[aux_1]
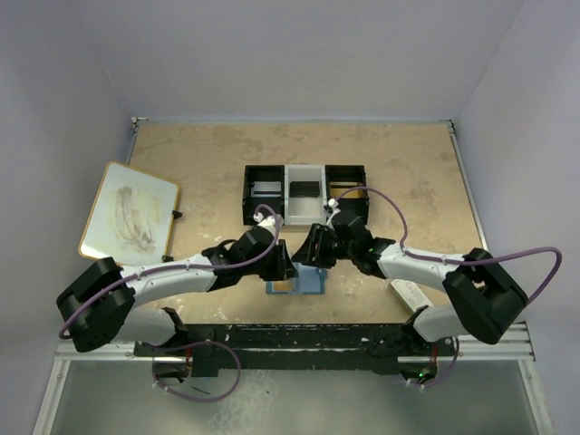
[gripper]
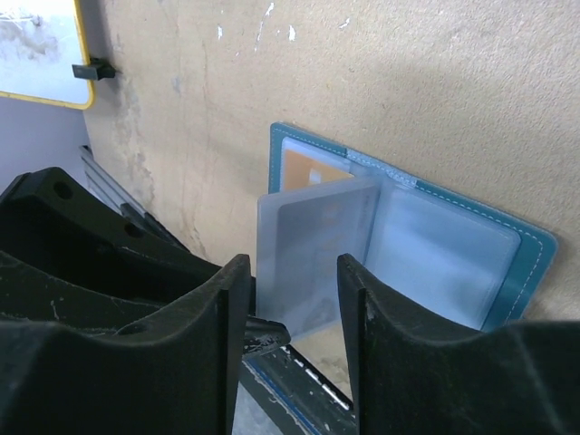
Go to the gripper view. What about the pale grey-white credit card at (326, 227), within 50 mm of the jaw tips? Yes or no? Yes.
